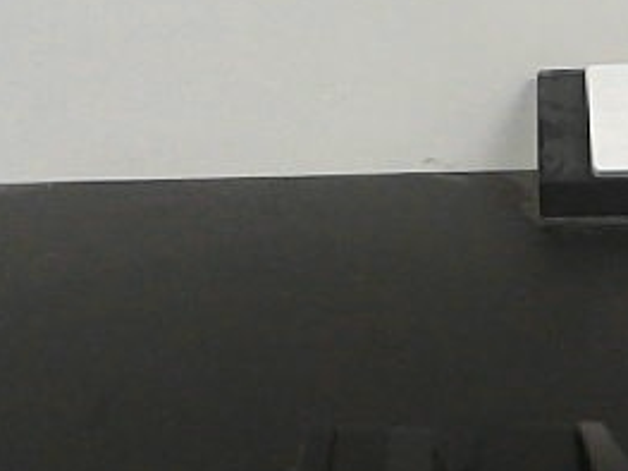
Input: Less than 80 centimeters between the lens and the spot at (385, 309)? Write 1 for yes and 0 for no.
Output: 1
